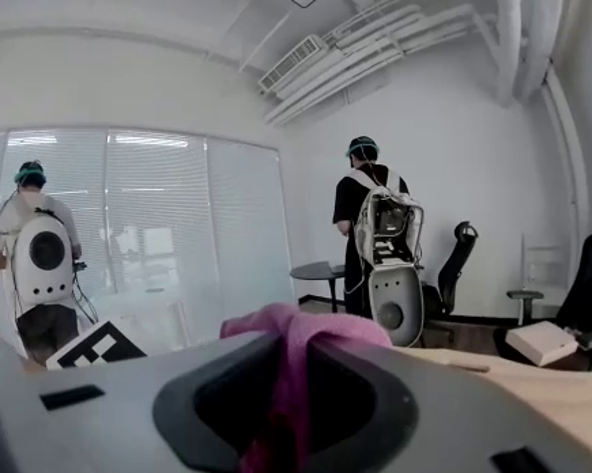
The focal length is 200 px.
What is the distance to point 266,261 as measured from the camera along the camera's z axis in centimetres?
277.0

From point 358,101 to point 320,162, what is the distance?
0.949m

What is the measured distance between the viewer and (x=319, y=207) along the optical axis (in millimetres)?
2835

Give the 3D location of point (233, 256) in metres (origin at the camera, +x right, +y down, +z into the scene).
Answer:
(-0.768, 0.246, 2.461)

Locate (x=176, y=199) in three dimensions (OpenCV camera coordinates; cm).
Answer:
(-131.4, -40.7, 204.1)

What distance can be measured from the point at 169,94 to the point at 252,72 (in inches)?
52.37

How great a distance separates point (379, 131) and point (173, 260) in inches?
106.69

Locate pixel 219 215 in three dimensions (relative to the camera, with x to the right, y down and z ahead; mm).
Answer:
(-915, -251, 2372)

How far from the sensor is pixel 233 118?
2.488 metres

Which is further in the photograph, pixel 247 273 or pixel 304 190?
pixel 304 190

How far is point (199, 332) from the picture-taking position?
83.45 inches

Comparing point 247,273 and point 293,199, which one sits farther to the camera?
point 293,199

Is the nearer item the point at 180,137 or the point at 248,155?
the point at 180,137

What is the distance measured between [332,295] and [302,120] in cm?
257.8

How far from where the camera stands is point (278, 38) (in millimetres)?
1881

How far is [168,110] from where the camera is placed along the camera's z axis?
6.341 ft

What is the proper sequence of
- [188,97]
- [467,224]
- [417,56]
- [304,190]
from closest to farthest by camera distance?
1. [467,224]
2. [417,56]
3. [188,97]
4. [304,190]

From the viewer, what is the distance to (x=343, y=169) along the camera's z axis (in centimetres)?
251.0

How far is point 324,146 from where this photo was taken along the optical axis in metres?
2.679

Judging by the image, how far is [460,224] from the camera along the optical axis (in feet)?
4.799

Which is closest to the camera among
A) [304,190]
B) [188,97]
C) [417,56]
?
[417,56]

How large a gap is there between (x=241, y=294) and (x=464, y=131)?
3018 millimetres

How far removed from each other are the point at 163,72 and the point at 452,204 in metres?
3.543
